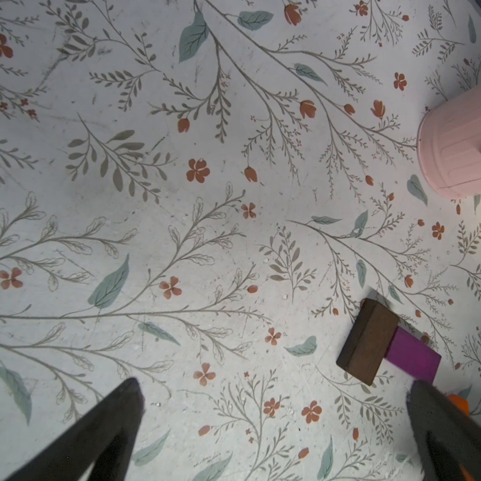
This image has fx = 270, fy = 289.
What is the forward (approach-axis) distance from the jaw tips to the brown block at (370, 338) in centimeters? 10.2
Is the target, the purple block at (410, 354), left or right of where the fingers are? right
How far left or right should I steer the arm to line up with the brown block at (370, 338) in centimeters? Use signs: + is right. 7.7
How far does the camera sit from the purple block at (410, 354) in centimeters? 23.7
